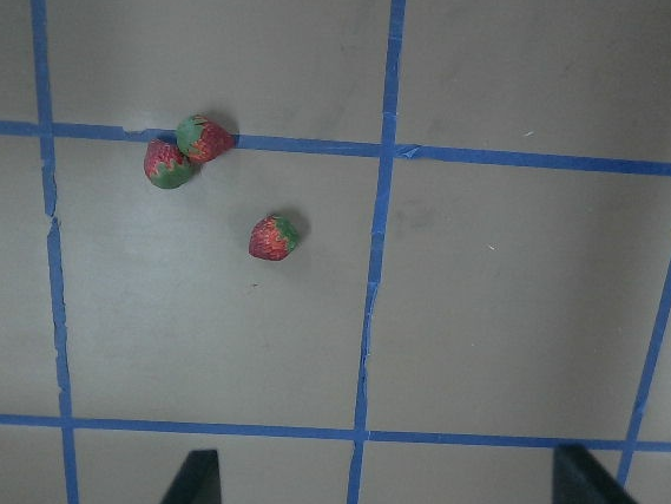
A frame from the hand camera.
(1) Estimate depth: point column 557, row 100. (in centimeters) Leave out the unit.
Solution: 39
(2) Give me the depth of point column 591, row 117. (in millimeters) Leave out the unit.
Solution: 394
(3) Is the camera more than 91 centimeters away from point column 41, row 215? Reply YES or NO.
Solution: NO
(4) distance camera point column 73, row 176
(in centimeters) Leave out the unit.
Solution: 40
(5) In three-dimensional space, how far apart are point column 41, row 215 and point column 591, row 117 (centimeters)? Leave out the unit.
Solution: 41
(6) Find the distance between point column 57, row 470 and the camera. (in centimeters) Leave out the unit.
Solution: 46
